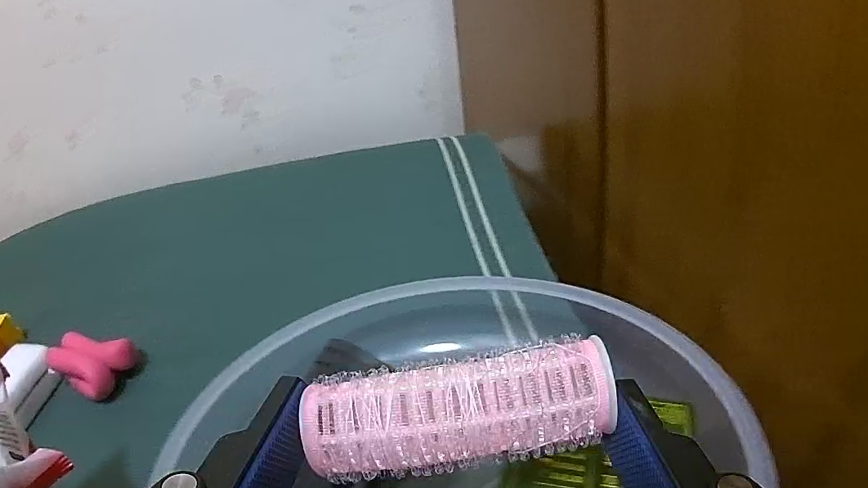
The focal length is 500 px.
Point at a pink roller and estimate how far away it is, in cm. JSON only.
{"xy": [551, 396], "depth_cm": 9.9}
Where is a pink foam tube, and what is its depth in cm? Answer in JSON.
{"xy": [119, 355], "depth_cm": 24.6}
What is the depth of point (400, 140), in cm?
68.4
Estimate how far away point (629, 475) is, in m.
0.092
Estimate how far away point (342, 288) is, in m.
0.302
